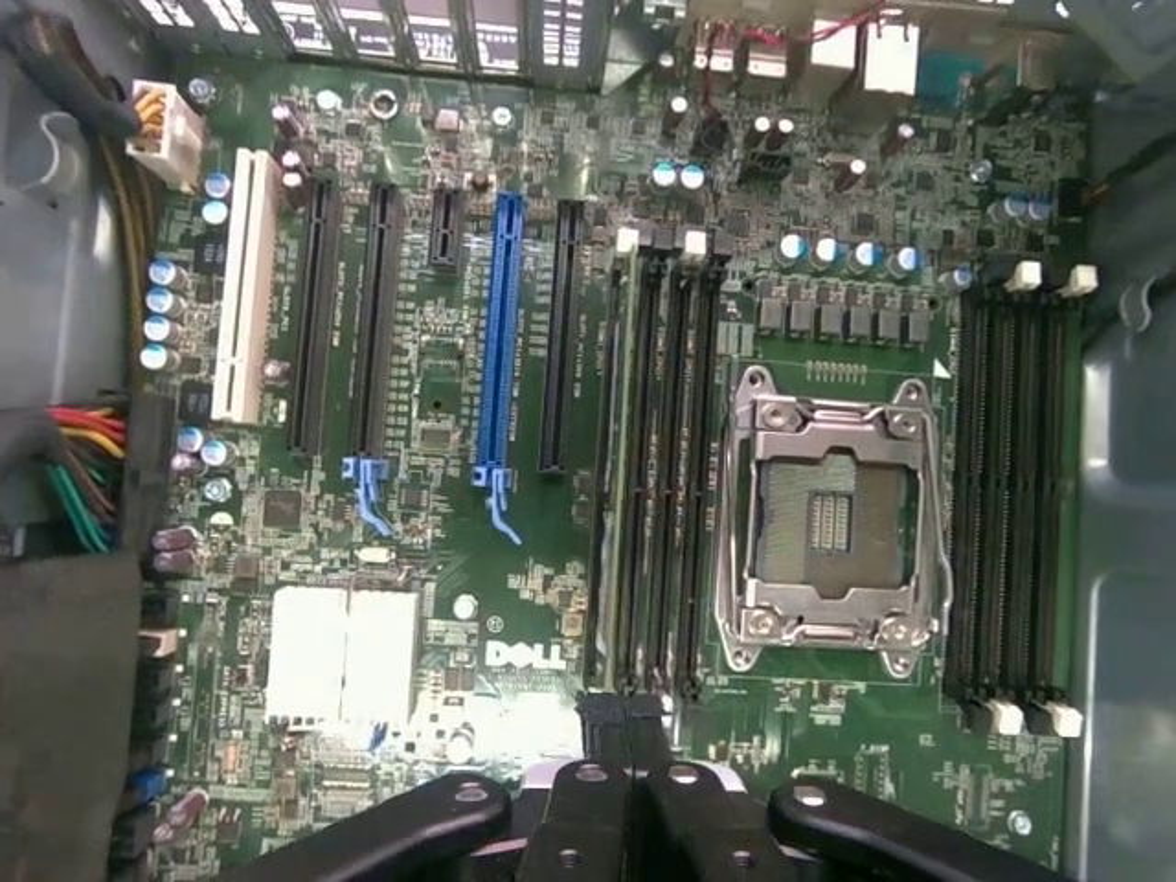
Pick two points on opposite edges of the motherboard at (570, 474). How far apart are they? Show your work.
Actual size ≈ 30.4 cm
Opposite edges: (173, 469), (1072, 482)
Apparent size = sqrt((1072 - 173)^2 + (482 - 469)^2) = 899 px
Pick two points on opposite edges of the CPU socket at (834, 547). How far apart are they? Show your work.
Actual size ≈ 8.4 cm
Opposite edges: (830, 648), (842, 400)
Apparent size = sqrt((842 - 830)^2 + (648 - 400)^2) = 248 px
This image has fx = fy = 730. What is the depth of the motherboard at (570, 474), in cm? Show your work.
Depth = focal length * actual size / apparent size = 730 * 30.4 / 899 = 24.7 cm
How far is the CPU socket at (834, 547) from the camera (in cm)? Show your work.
Depth = focal length * actual size / apparent size = 730 * 8.4 / 248 = 24.7 cm
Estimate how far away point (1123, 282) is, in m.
0.24
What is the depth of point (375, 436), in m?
0.23
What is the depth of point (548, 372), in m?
0.24
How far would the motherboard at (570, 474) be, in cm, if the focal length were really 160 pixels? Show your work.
Depth = focal length * actual size / apparent size = 160 * 30.4 / 899 = 5.4 cm
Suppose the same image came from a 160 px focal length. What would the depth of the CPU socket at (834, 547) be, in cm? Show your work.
Depth = focal length * actual size / apparent size = 160 * 8.4 / 248 = 5.4 cm
